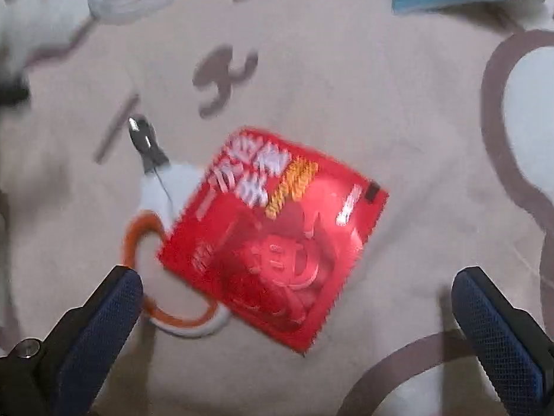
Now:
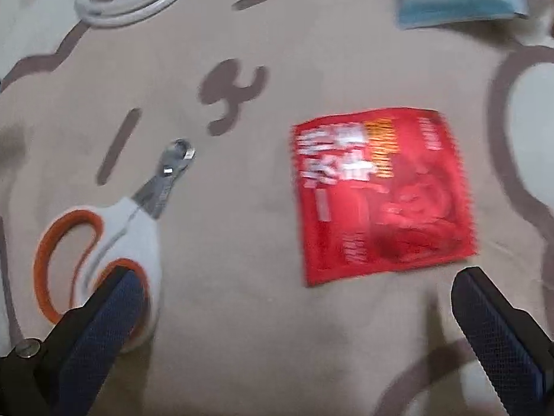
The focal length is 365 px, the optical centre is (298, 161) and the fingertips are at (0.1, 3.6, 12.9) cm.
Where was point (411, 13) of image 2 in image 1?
out of view
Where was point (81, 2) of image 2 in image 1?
out of view
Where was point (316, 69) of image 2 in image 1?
[308, 54]
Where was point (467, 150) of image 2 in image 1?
[460, 135]
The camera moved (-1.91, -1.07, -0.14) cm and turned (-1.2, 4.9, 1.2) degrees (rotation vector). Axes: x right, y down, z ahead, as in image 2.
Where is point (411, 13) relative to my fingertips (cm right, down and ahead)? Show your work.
Same point in image 1: out of view, so can't triangulate
Depth ≈ 16.1 cm
Right of the camera ≈ 5.5 cm
Down from the camera ≈ -7.2 cm
From the fingertips = (right, down, depth) - fingertips = (5.5, -7.2, 16.1) - (0.1, 3.6, 12.9) = (5.4, -10.8, 3.2) cm
Between the fingers? no
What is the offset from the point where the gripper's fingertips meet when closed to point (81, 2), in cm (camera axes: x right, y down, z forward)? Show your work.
Same point in image 1: out of view, so can't triangulate
Depth ≈ 17.2 cm
Right of the camera ≈ -12.8 cm
Down from the camera ≈ -9.4 cm
From the fingertips = (right, down, depth) - fingertips = (-12.8, -9.4, 17.2) - (0.1, 3.6, 12.9) = (-12.9, -13.0, 4.3) cm
Between the fingers? no
